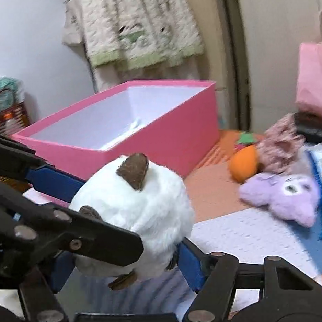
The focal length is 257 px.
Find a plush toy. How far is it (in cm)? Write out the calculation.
Position in the image: (146, 201)
Edges: (80, 188), (173, 253)
Size in pixels = sqrt((173 - 80)^2 + (253 - 188)^2) = 113 px
Real size ≈ 5.8 cm
Distance = focal length * real size / size in pixels = 257 * 5.8 / 113 = 13.2 cm
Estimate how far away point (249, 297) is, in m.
0.18
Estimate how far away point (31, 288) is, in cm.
6.9
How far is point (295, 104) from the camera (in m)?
0.87
